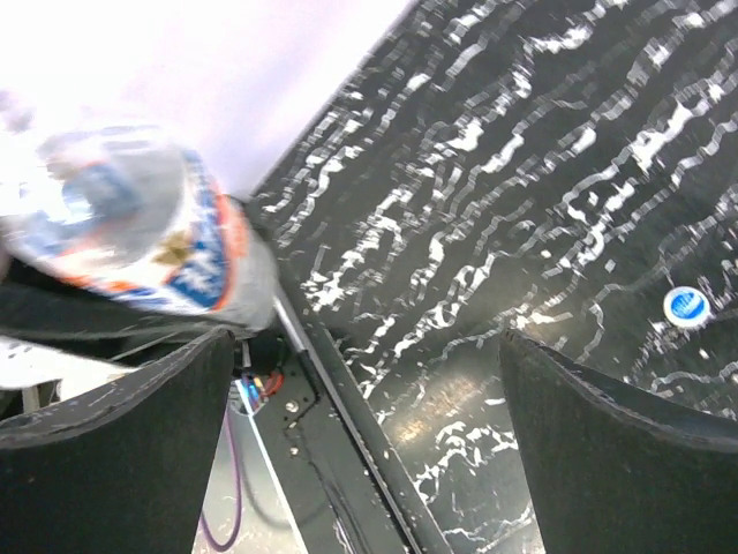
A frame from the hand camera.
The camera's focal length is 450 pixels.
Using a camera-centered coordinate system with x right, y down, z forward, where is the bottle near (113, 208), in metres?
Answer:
(-0.087, -0.025, 0.150)
